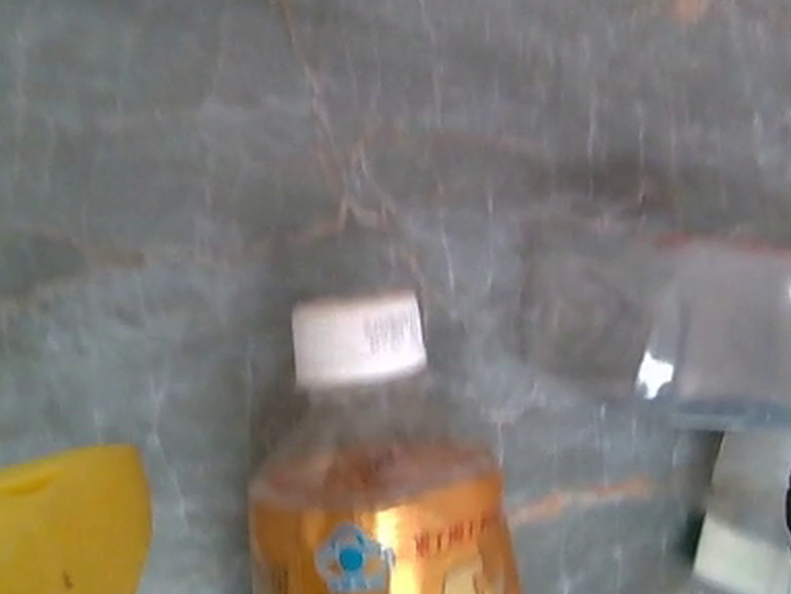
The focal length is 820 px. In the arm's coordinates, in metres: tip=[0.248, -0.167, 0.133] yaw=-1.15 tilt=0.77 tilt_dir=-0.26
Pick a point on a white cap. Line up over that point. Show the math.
White cap: at (367, 338)
Where the gripper would land: (206, 378)
Error right in the image ≈ 0.026 m
Error up in the image ≈ 0.010 m
Image right, in the arm's axes = (cos(yaw), sin(yaw)) = (cos(-1.15), sin(-1.15)) = (0.408, -0.913)
Image up, in the arm's axes = (-sin(yaw), cos(yaw)) = (0.913, 0.408)
Move = error right * image right + error up * image up = 0.026 * (0.408, -0.913) + 0.010 * (0.913, 0.408) = (0.020, -0.020) m
New position = tip + move = (0.248, -0.167) + (0.020, -0.020) = (0.268, -0.187) m
Distance to move = sqrt(0.020^2 + (-0.020)^2) = 0.028 m
Lined up before the move (within 0.02 m)? 0.028 >= 0.02, so no
